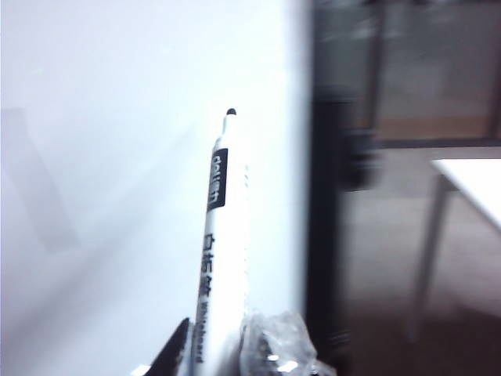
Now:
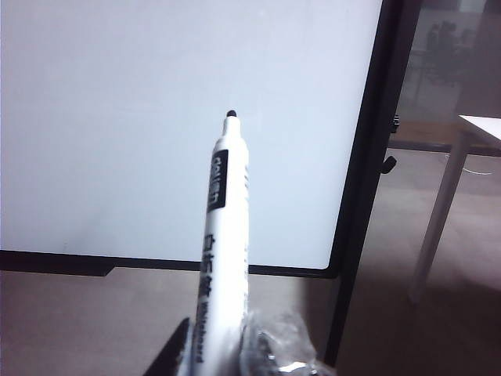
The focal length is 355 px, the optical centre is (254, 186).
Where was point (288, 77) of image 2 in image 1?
hidden
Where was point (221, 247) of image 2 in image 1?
moved
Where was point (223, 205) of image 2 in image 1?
moved
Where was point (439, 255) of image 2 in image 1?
[434, 278]
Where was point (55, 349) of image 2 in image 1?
out of view
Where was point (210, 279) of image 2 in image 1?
on the gripper
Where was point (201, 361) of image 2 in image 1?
on the gripper
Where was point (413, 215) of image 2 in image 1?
[405, 231]
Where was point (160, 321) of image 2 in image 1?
out of view
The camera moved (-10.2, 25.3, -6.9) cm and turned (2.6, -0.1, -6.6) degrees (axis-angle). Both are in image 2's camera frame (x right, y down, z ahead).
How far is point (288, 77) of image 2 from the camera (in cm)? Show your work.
Same point in image 1: hidden, so can't triangulate
Estimated depth ≈ 41.0 cm
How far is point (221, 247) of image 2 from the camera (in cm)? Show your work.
Same point in image 1: it moved, so can't triangulate
Estimated depth ≈ 10.6 cm
